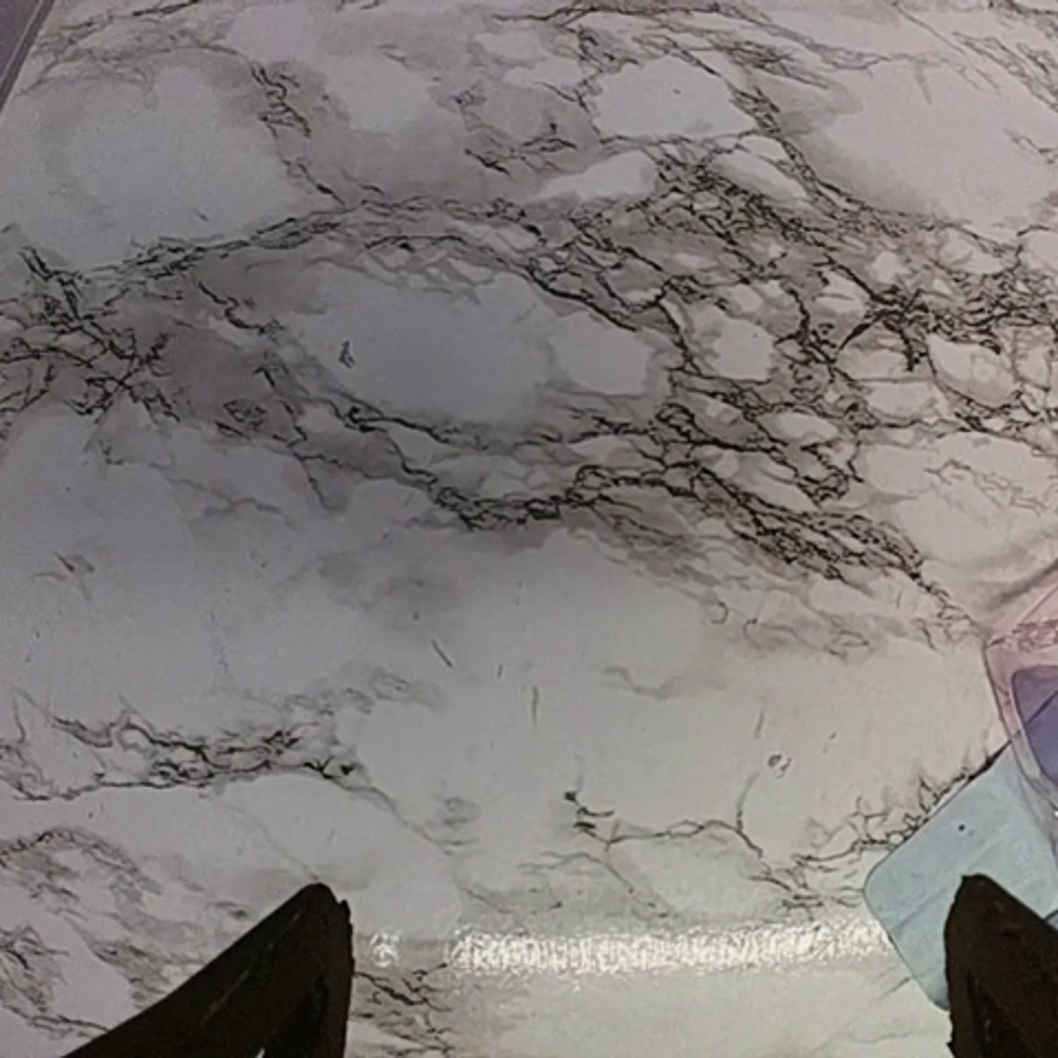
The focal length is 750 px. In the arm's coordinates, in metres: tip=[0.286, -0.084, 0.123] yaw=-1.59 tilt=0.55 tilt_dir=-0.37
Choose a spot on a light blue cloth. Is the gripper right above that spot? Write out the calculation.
Light blue cloth: pixel (986, 832)
Going straight down, the gripper lands at: (563, 761)
Gap right in the image ≈ 0.148 m
Gap up in the image ≈ -0.041 m
Image right, in the arm's axes = (cos(yaw), sin(yaw)) = (cos(-1.59), sin(-1.59)) = (-0.019, -1.000)
Image up, in the arm's axes = (-sin(yaw), cos(yaw)) = (1.000, -0.019)
Move = gap right × image right + gap up × image up = 0.148 × (-0.019, -1.000) + (-0.041) × (1.000, -0.019) = (-0.044, -0.147) m
New position = tip + move = (0.286, -0.084) + (-0.044, -0.147) = (0.242, -0.231) m
Distance to move = √((-0.044)² + (-0.147)²) = 0.153 m
Lined up (within 0.02 m)? 0.153 ≥ 0.02, so no
